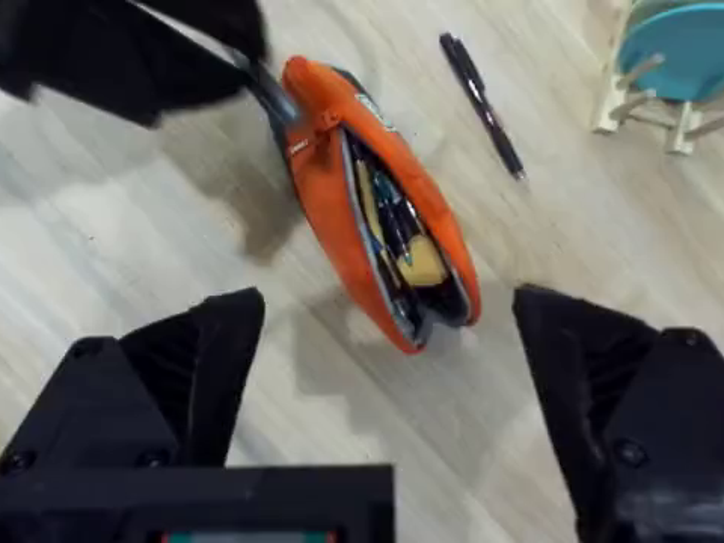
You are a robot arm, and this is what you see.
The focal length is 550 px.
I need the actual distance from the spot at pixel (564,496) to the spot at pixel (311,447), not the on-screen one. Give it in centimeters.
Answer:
About 21.7 centimeters
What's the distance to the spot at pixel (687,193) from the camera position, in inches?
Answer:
About 18.1 inches
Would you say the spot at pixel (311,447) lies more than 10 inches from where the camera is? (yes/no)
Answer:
Yes
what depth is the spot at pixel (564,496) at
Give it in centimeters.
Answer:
About 46.1 centimeters
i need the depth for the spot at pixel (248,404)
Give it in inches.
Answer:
About 17.8 inches
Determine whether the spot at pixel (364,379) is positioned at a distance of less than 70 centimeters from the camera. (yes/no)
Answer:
Yes
